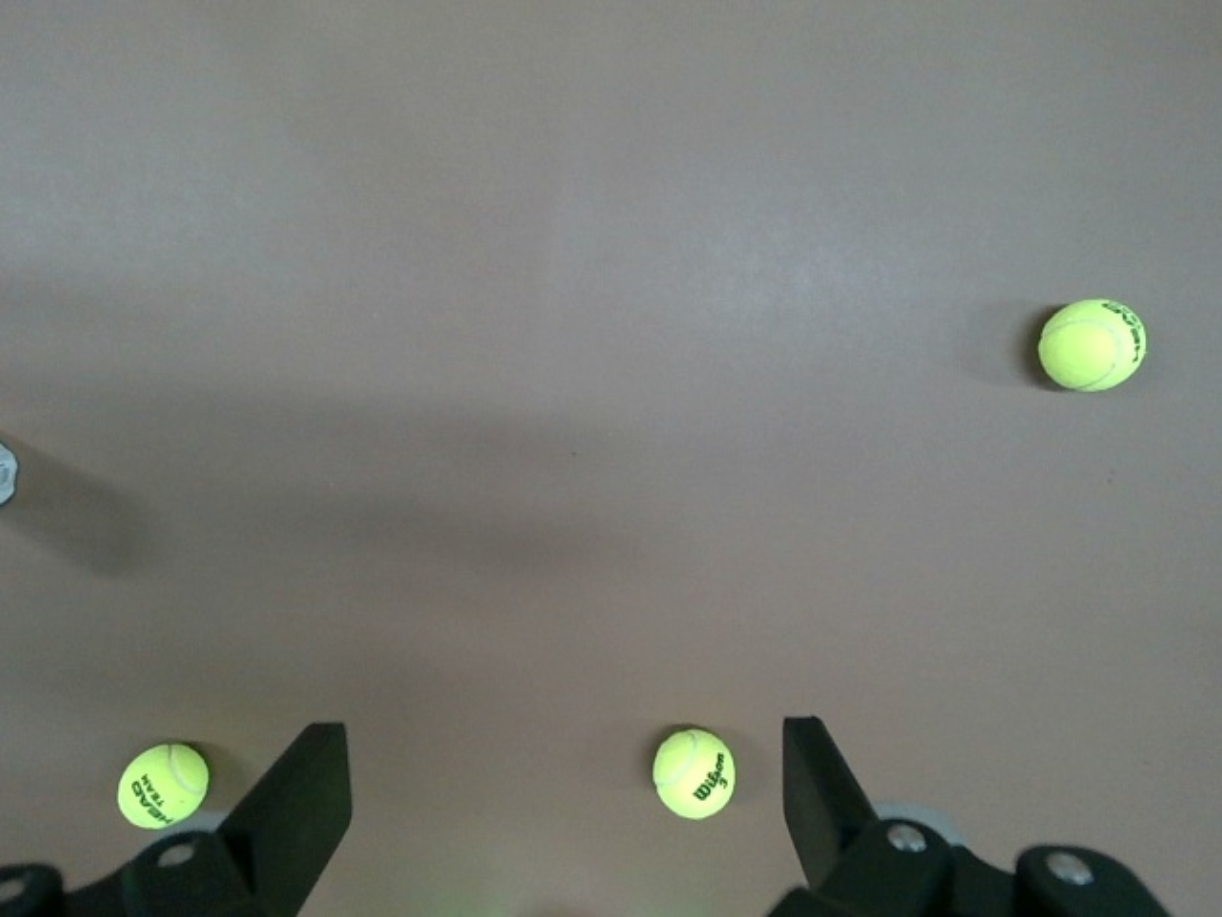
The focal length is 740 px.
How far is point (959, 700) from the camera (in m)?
0.627
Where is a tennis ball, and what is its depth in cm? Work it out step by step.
Position in the image: (1093, 344)
Edge pixels: (1093, 300), (1093, 390)
Apparent span = 390 − 300 = 90 px
True span ≈ 6.4 cm
Distance = focal length × true span / apparent span = 740 × 6.4 / 90 = 52.6 cm
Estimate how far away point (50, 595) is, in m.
0.650
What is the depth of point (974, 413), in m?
0.586
